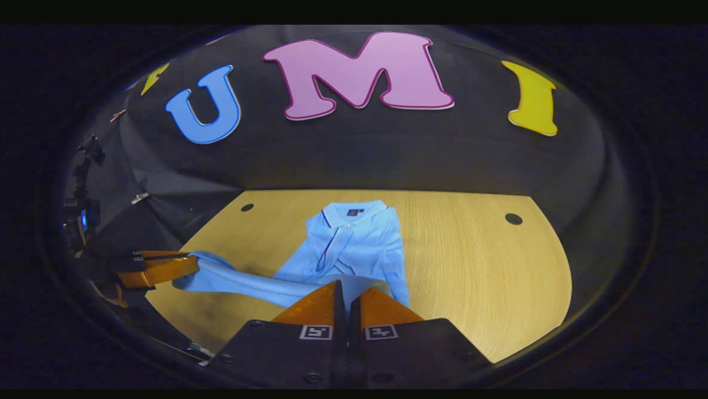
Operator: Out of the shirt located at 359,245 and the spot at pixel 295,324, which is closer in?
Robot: the spot at pixel 295,324
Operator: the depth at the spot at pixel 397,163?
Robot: 479 millimeters
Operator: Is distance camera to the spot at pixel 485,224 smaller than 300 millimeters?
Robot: nope
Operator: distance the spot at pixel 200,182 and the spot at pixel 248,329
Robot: 852 millimeters
